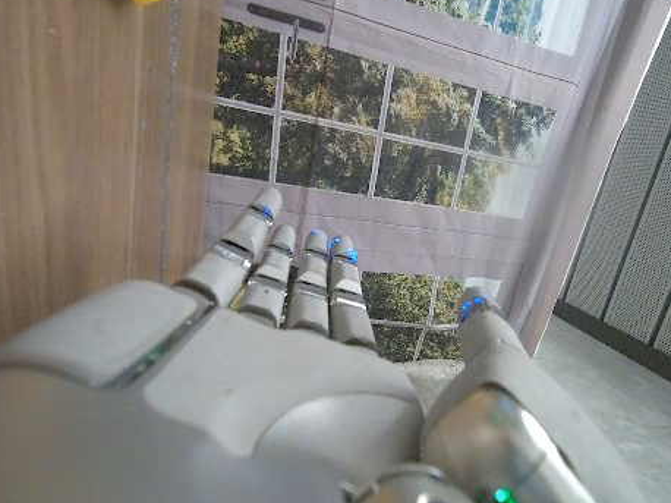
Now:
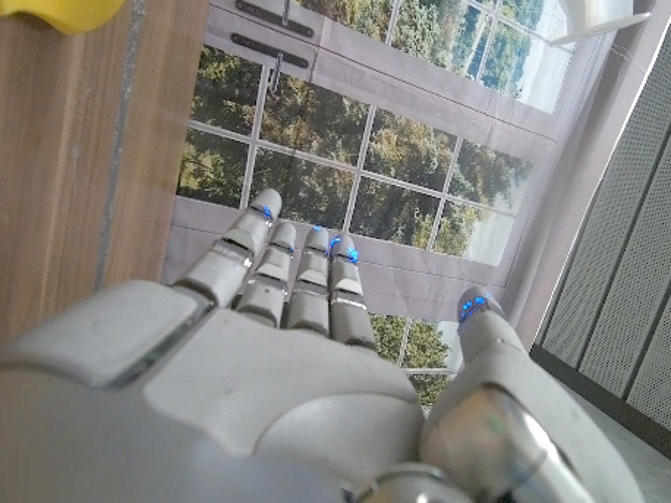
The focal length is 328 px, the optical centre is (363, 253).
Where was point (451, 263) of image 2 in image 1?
[476, 219]
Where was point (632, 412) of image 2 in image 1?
[659, 357]
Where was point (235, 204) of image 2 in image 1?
[264, 177]
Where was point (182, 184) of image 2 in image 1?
[214, 161]
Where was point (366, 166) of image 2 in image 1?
[388, 128]
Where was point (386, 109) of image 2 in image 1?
[403, 67]
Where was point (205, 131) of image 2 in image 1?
[231, 106]
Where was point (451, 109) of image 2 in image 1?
[470, 61]
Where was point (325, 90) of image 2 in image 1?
[343, 53]
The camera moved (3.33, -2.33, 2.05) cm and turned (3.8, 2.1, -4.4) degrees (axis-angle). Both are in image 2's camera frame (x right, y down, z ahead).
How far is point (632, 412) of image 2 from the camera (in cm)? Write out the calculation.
Match in image 1: (659, 357)
Lens distortion: small, but non-square pixels can throw off triangulation
Depth: about 116.5 cm
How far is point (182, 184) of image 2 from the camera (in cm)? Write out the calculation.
Match in image 1: (214, 161)
Lens distortion: small, but non-square pixels can throw off triangulation
Depth: about 55.7 cm
